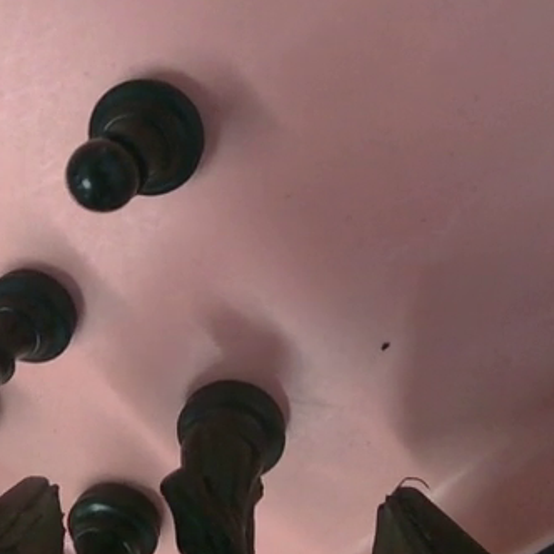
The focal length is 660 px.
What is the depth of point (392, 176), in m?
0.087
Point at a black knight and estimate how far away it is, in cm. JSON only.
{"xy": [222, 481], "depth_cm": 9.2}
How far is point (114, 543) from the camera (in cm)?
11.8
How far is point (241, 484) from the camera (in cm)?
9.3
